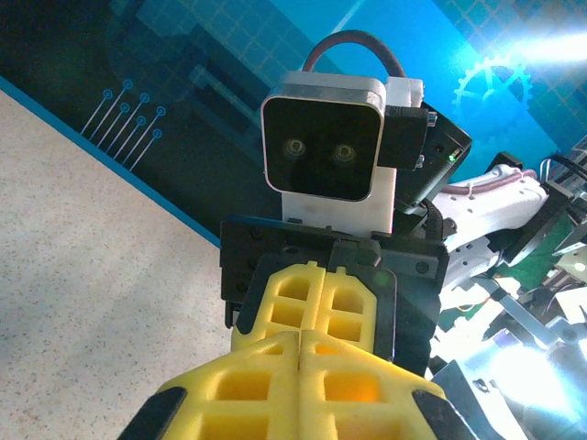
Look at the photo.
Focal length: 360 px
pixel (382, 200) distance from viewpoint - 15.3cm
pixel (54, 182) distance from viewpoint - 50.2cm
pixel (159, 401) distance from viewpoint - 6.1cm
